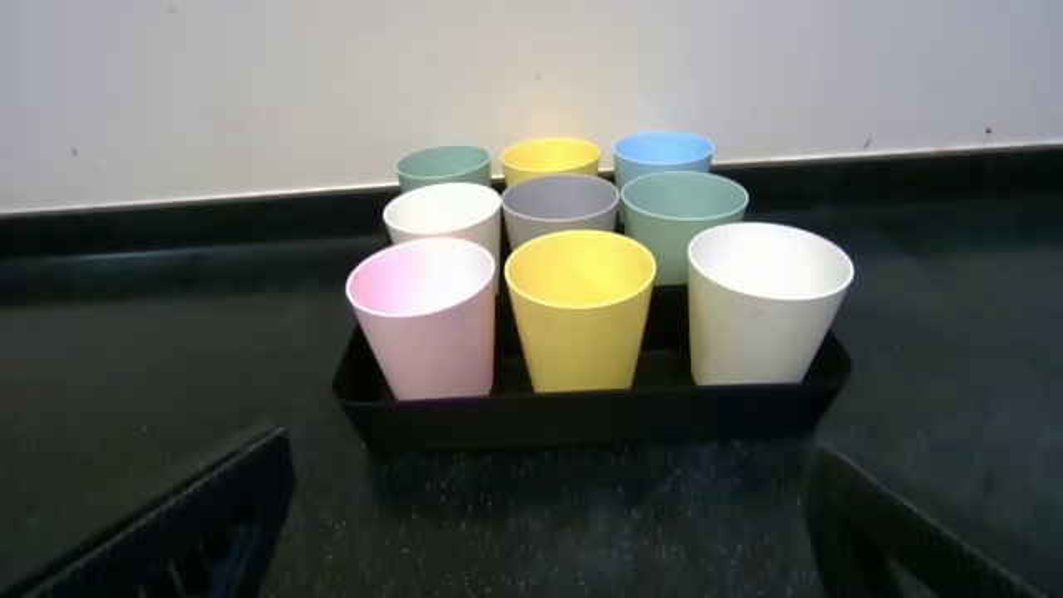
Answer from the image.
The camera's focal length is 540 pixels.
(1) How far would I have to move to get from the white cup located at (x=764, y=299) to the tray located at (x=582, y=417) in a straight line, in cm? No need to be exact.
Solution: It comes to 10 cm.
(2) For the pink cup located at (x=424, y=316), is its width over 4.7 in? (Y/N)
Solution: N
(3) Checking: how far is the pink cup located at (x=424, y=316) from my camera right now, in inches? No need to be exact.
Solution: 10 in or so.
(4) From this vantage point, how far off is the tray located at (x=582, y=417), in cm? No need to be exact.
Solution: The tray located at (x=582, y=417) sits about 27 cm away.
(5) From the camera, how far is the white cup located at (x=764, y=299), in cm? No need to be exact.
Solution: 24 cm from the camera.
